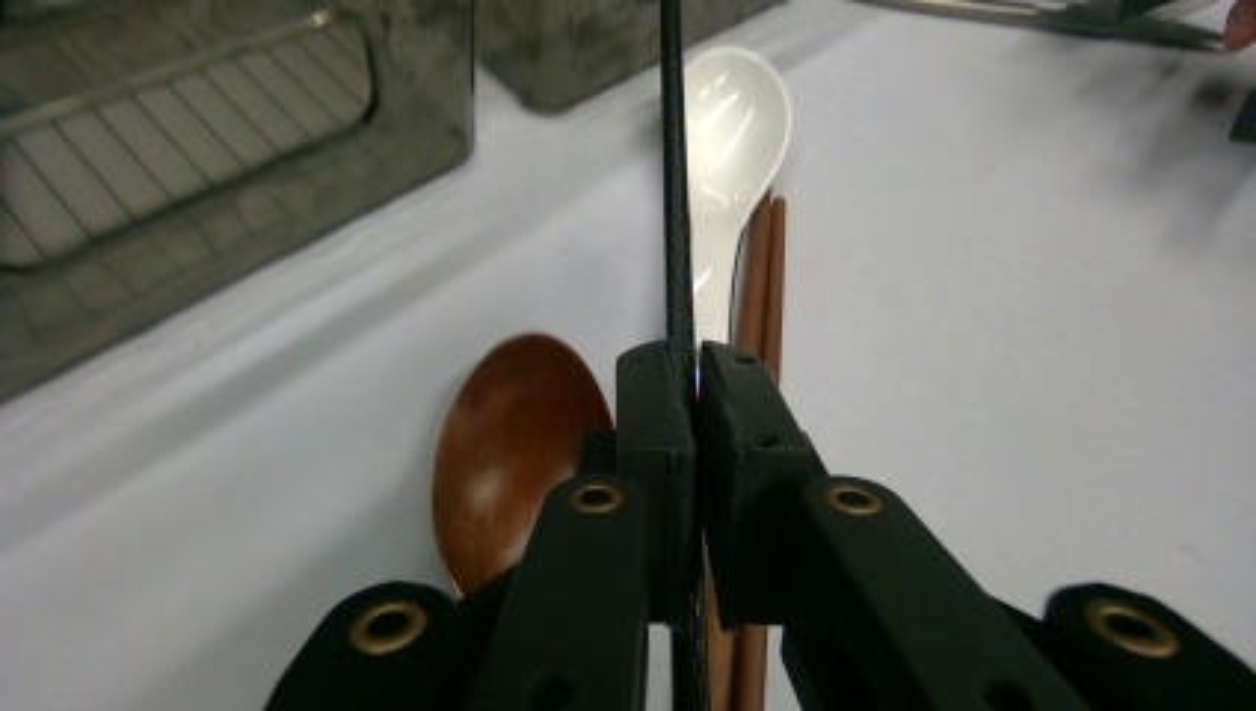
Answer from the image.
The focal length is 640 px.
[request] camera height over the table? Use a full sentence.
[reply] The lens's height over the table is 0.153 meters.
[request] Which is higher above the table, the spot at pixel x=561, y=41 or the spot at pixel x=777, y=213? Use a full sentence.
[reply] Of the spot at pixel x=561, y=41 and the spot at pixel x=777, y=213, the spot at pixel x=561, y=41 is higher.
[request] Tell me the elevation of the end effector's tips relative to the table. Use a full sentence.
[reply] The fingertips are 0.056 meters off the table.
